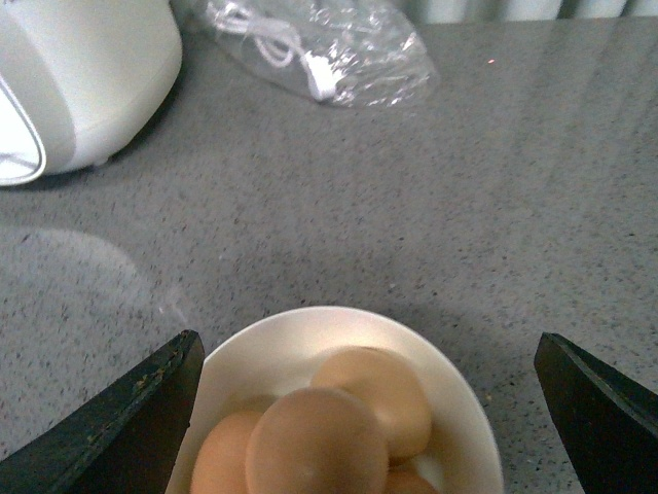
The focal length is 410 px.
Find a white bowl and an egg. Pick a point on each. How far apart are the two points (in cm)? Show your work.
White bowl: pixel (272, 357), depth: about 17.4 cm
Egg: pixel (319, 442), depth: about 10.6 cm
Gap in the image plane: about 2.2 cm
Depth gap = 17.4 - 10.6 = 6.8 cm
Total distance = sqrt(gap in the image plane^2 + depth gap^2) = sqrt(2.2^2 + 6.8^2) = 7.1 cm
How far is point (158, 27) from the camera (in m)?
0.319
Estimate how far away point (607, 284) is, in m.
0.226
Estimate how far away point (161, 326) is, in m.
0.227
